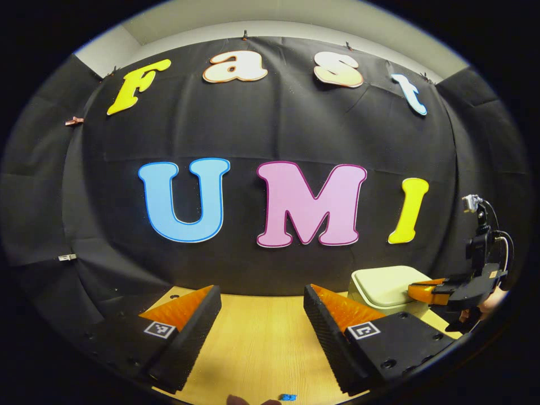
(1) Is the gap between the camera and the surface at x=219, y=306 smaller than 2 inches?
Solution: No.
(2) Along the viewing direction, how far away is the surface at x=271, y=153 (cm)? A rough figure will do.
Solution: Approx. 51 centimetres.
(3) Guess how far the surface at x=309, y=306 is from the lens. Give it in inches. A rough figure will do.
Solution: Approx. 5 inches.
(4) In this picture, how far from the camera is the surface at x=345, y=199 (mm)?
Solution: Approx. 530 millimetres.
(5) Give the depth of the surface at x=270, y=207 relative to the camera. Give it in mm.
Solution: Approx. 530 millimetres.
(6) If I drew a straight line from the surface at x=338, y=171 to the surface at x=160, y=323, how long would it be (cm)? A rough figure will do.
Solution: Approx. 56 centimetres.
